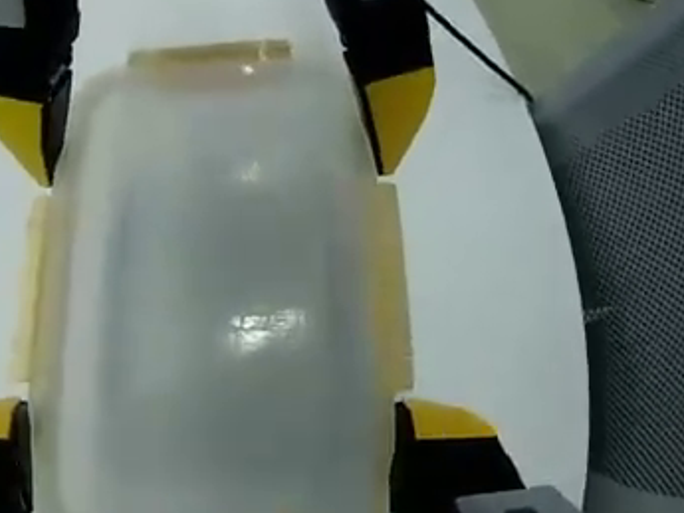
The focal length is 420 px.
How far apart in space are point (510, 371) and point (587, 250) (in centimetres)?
9.9

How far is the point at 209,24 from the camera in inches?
8.94

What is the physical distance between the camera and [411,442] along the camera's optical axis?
9.3 centimetres

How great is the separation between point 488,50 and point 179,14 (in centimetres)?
21.2

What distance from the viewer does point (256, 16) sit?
0.766ft

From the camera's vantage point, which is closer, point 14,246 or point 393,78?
point 393,78

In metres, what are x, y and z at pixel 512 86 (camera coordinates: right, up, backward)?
(0.119, 0.105, -0.248)

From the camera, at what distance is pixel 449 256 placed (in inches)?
8.16

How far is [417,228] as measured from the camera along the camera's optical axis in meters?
0.21

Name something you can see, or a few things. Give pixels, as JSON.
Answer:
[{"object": "yellow latches", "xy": [30, 294]}, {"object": "container", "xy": [209, 323]}]

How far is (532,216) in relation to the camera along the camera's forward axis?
8.73 inches

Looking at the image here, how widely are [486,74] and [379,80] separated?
0.585ft

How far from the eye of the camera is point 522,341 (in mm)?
201

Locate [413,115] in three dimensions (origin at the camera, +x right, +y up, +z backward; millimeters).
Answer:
(22, 40, -118)

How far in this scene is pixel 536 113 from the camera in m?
0.24

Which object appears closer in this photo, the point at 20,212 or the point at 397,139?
the point at 397,139

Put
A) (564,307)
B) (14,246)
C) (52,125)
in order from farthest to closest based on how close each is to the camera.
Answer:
(564,307) → (14,246) → (52,125)

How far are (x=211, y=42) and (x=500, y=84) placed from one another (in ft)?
0.61
